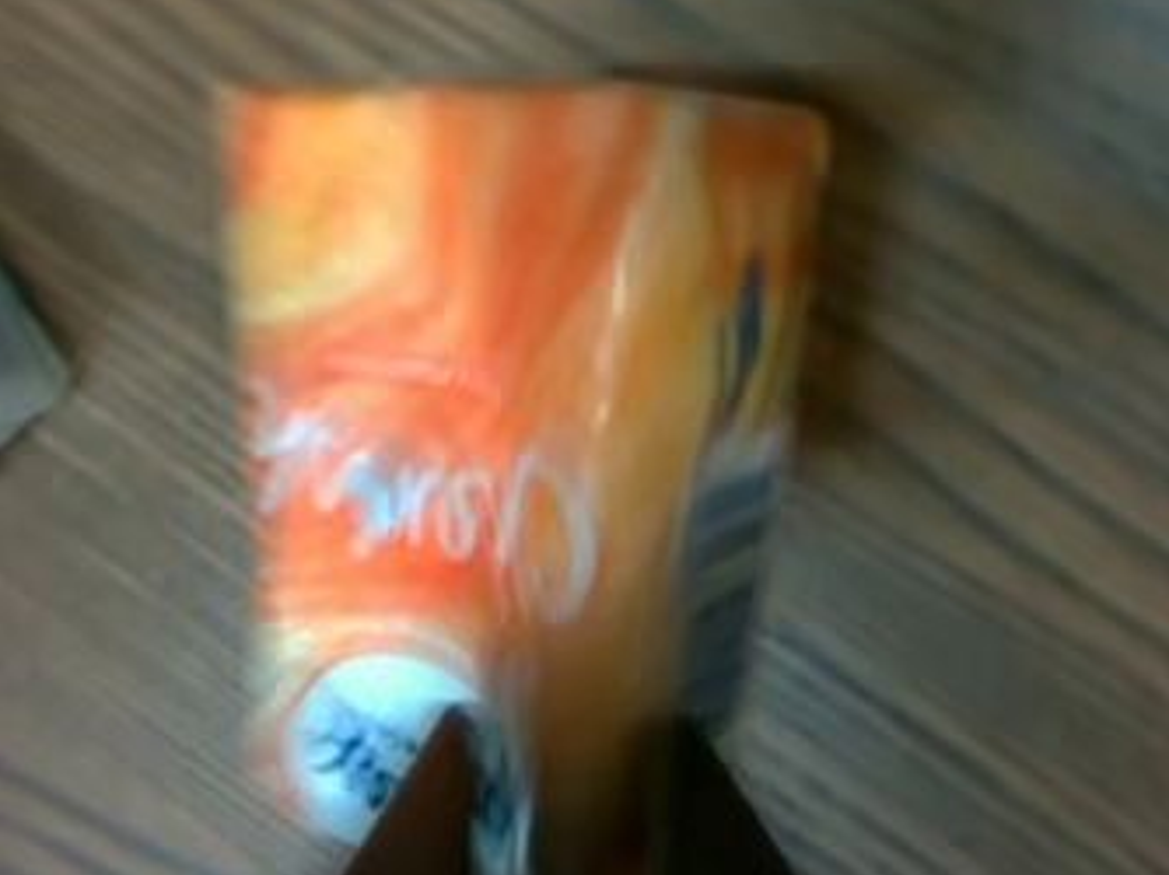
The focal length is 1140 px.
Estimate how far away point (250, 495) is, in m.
0.174
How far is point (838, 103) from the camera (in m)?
0.139
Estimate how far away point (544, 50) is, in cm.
14.7
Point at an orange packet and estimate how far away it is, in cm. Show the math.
Pixel: (523, 250)
Endpoints: (525, 87), (546, 854)
Size in the image = √((546 - 525)² + (854 - 87)²) = 767 px
Physical size ≈ 6.4 cm
Distance from the camera = focal length · physical size / size in the image = 1140 · 6.4 / 767 = 9.5 cm
